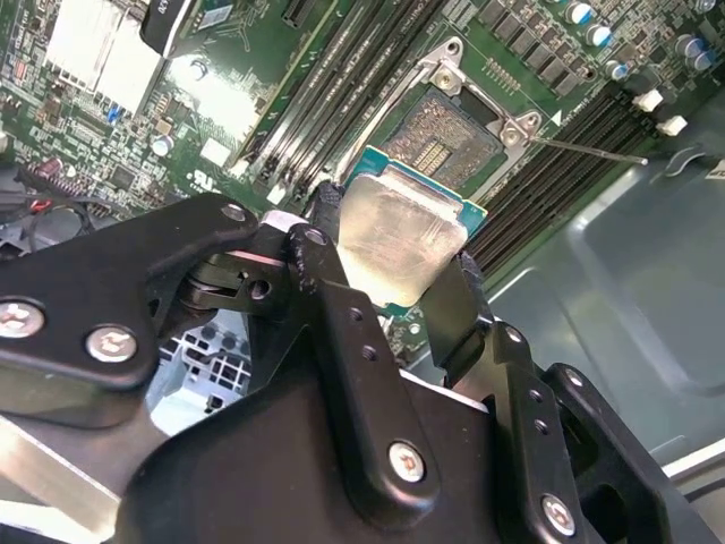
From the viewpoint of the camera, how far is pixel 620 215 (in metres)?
0.241

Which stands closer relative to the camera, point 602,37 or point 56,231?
point 602,37

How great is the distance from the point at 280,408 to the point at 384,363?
2.0 centimetres

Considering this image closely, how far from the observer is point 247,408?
67 mm

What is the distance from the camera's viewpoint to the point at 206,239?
0.092 m

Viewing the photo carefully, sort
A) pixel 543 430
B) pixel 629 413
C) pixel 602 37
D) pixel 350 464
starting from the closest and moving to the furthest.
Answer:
pixel 350 464 < pixel 543 430 < pixel 629 413 < pixel 602 37

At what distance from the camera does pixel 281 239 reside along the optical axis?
0.379 ft

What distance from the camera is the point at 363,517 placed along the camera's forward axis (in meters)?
0.059

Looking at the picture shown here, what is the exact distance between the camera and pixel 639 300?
0.204 metres

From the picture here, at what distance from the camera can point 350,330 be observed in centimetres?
8.2

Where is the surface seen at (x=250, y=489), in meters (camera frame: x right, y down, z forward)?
(-0.014, 0.027, 0.056)

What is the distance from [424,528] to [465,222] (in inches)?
3.92

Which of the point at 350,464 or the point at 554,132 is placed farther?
the point at 554,132

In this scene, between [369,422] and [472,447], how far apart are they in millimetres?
26

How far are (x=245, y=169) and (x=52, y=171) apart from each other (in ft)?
0.355

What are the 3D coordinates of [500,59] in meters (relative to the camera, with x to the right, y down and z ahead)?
(0.067, -0.101, 0.213)

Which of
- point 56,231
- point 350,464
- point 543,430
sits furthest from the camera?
point 56,231

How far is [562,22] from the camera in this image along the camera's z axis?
0.204m

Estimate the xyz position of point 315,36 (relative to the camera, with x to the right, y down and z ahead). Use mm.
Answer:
(-18, -95, 181)

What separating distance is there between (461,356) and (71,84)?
8.95 inches

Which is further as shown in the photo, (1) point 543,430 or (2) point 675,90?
(2) point 675,90

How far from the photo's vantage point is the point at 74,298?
0.064 meters

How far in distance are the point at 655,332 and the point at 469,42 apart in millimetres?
154
